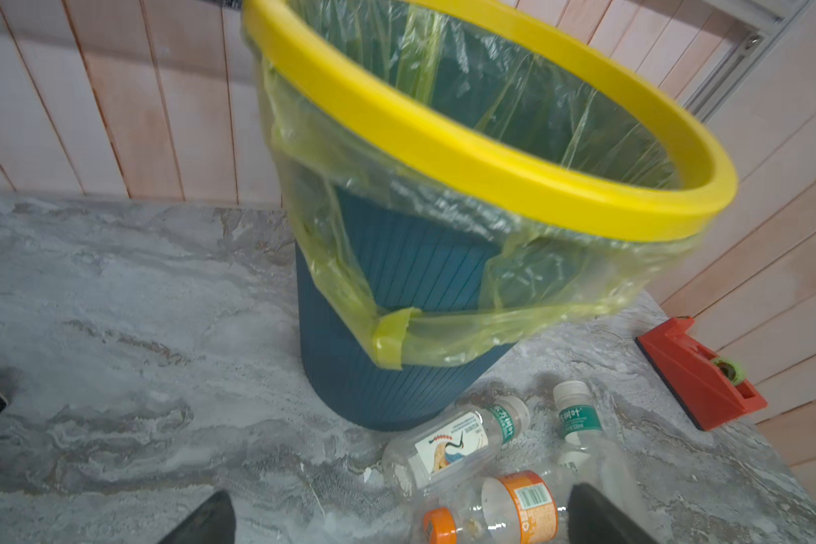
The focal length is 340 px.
Q1. you're the gripper. is the white-label bottle at (429, 459) less than 90 millimetres from your fingertips?
A) No
B) Yes
A1. A

